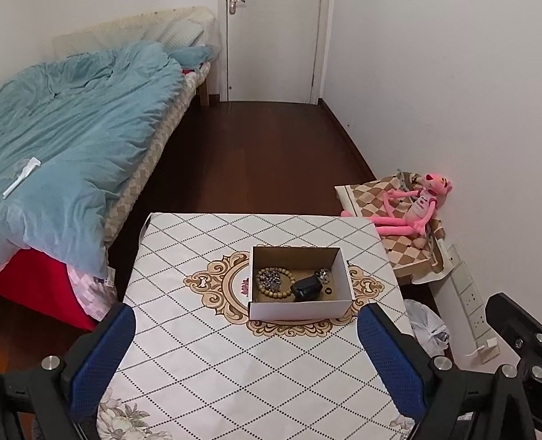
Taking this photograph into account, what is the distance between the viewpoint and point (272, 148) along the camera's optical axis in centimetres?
180.0

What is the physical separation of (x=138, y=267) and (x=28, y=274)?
36.8 cm

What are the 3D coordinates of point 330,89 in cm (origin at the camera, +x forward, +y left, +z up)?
(217.2, -54.2, 113.6)

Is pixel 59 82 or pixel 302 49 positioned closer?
pixel 59 82

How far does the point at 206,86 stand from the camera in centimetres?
227.6

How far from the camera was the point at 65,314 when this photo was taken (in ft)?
1.921

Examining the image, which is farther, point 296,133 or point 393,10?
point 296,133

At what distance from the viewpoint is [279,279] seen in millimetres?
539

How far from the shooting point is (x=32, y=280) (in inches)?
20.49

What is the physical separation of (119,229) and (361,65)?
168.4 cm

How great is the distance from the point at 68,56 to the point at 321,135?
2316 millimetres

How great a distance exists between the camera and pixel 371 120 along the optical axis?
1.495 meters

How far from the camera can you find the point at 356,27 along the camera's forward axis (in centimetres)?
148.8

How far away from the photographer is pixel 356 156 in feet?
5.738

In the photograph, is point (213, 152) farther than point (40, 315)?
Yes

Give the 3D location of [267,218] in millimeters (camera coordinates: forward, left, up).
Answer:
(669, 7, 4)

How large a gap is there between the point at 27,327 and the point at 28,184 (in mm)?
752

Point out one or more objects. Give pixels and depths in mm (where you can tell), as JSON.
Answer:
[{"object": "closed door", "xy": [270, 11], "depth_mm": 1835}, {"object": "pink plush toy", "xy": [413, 208], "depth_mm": 967}, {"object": "small white cardboard box", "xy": [299, 310], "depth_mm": 451}, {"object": "beaded bracelet", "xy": [273, 281]}, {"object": "patterned table", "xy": [243, 390], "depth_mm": 379}, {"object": "black pouch", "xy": [308, 289], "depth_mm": 480}]
